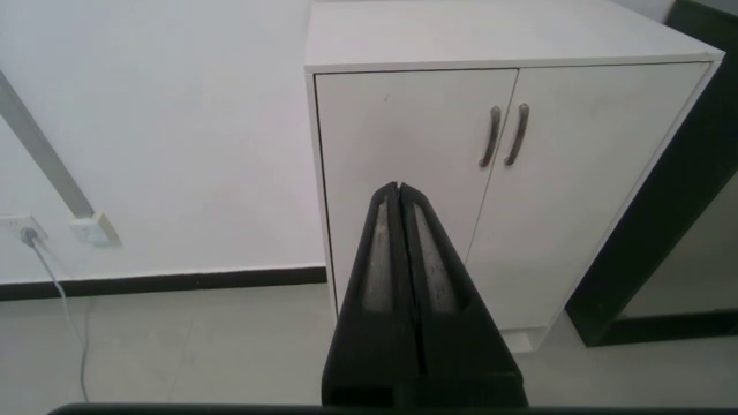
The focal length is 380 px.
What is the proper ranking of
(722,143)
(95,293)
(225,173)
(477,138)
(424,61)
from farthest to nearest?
(95,293) > (225,173) > (722,143) > (477,138) > (424,61)

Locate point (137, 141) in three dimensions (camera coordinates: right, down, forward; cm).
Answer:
(-45.4, -13.8, 73.9)

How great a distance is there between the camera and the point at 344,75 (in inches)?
16.06

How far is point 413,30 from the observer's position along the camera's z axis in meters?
0.479

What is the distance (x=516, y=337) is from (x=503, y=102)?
27.67 inches

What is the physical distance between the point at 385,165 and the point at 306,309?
25.45 inches

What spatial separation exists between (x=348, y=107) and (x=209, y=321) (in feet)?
2.634

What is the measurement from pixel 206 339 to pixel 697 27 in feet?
3.929

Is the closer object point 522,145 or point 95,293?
point 522,145

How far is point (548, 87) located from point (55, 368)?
1.210 m

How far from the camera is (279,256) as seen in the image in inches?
39.50

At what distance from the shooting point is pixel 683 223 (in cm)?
64.8

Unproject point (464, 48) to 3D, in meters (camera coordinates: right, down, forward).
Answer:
(0.112, -0.189, 0.435)

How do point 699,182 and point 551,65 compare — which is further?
point 699,182

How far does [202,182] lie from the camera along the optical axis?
0.821 m

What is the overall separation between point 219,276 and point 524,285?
767 millimetres

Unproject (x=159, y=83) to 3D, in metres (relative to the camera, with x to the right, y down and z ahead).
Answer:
(-0.372, -0.228, 0.668)

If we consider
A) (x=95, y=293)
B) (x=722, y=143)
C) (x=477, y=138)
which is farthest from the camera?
(x=95, y=293)

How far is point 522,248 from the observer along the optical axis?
2.153 ft

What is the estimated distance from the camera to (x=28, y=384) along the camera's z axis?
0.890 meters

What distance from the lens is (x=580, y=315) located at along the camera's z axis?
0.957 m

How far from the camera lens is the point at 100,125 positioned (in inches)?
27.96
